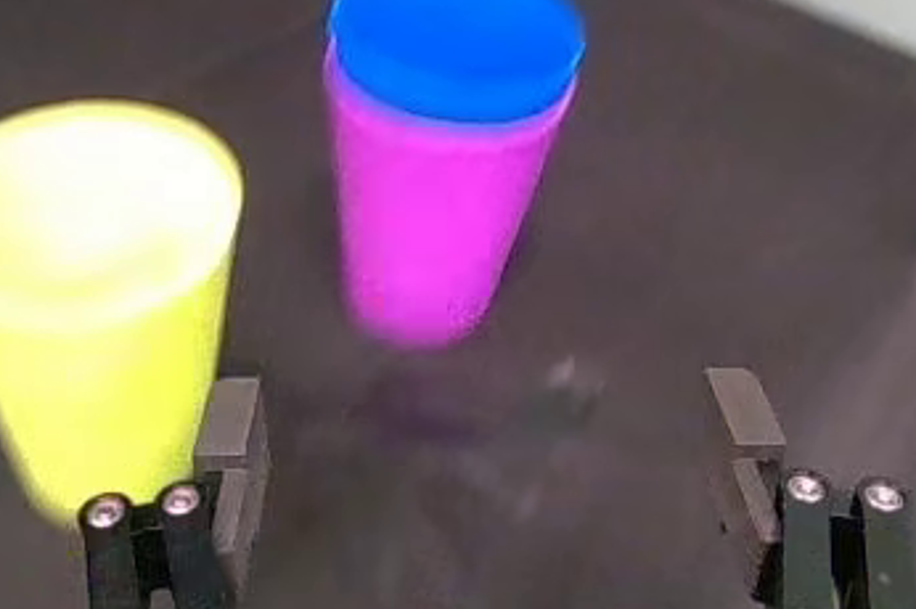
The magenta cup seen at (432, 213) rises 0.08 m from the work surface.
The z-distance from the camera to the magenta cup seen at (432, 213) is 0.26 m.
